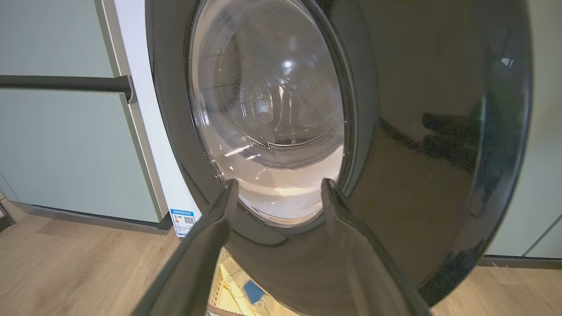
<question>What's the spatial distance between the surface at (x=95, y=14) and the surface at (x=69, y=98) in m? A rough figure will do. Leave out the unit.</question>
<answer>0.20</answer>
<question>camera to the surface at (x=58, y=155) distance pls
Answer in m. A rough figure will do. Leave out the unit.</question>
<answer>0.53</answer>
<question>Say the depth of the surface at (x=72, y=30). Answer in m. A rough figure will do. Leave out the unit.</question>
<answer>0.37</answer>
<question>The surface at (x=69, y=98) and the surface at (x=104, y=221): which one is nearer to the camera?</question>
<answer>surface at (x=69, y=98)</answer>
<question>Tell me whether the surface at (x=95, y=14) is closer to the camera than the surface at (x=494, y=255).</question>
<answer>yes</answer>
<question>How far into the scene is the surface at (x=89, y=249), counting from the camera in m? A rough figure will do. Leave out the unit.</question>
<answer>0.64</answer>
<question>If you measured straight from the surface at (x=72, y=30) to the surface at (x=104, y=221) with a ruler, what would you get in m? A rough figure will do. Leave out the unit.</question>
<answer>0.62</answer>
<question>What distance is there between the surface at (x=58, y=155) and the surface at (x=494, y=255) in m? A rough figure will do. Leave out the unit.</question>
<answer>1.22</answer>
